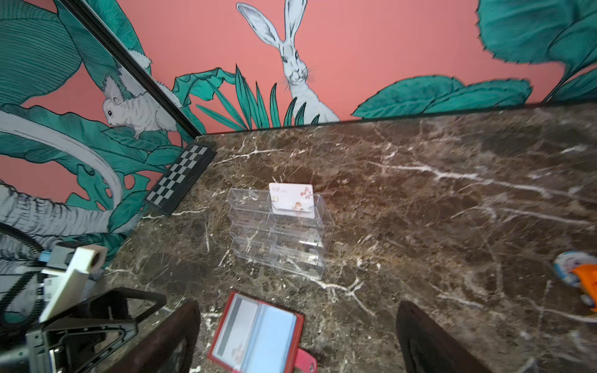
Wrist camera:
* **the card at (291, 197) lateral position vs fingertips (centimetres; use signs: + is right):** -1
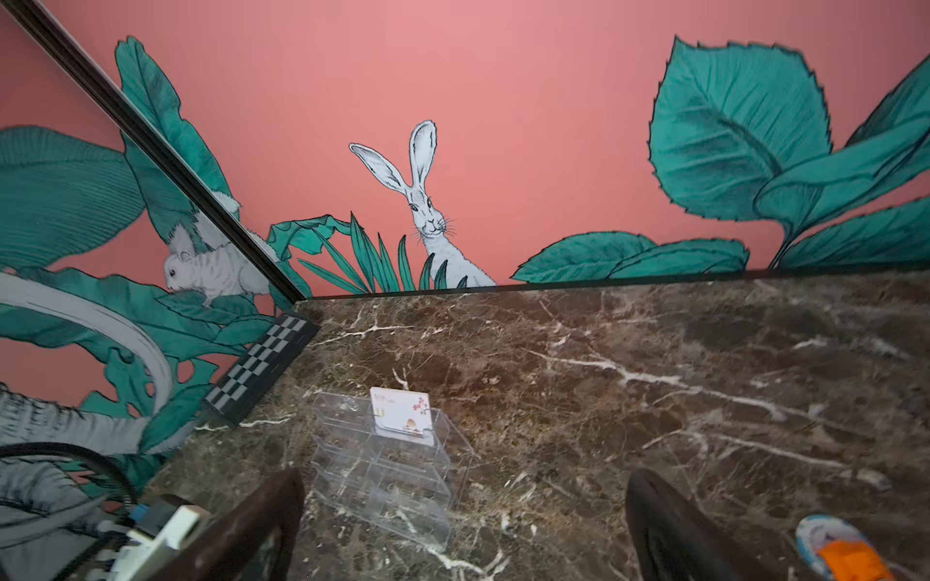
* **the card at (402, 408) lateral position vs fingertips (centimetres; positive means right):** -7
